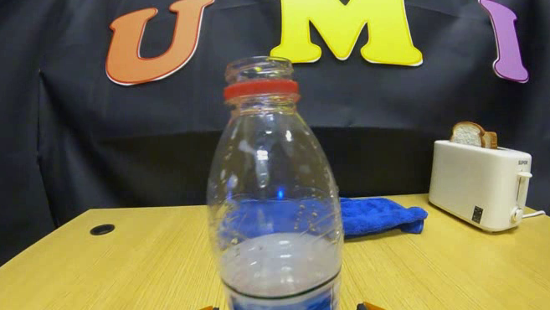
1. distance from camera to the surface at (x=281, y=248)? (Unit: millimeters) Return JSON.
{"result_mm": 88}
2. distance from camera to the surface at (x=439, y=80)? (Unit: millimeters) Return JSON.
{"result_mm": 480}
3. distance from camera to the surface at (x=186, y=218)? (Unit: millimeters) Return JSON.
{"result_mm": 501}
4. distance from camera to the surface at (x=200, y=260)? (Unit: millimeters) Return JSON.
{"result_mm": 322}
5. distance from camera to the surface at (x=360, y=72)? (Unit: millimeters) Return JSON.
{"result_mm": 491}
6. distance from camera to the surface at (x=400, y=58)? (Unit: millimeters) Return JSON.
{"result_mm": 481}
